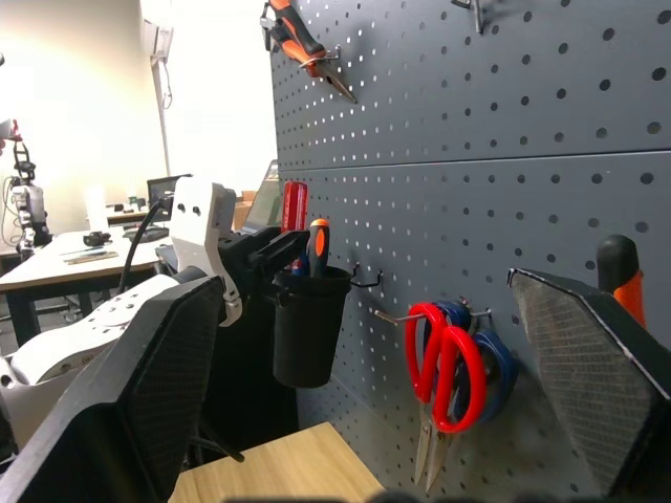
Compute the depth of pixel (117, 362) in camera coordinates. 6.7 cm, roughly.
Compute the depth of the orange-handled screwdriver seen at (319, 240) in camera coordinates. 43.2 cm, roughly.
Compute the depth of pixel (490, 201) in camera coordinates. 27.7 cm, roughly.
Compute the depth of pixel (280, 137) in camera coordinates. 62.4 cm, roughly.
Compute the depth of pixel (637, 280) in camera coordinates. 15.2 cm, roughly.
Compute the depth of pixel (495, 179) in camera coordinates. 27.0 cm, roughly.
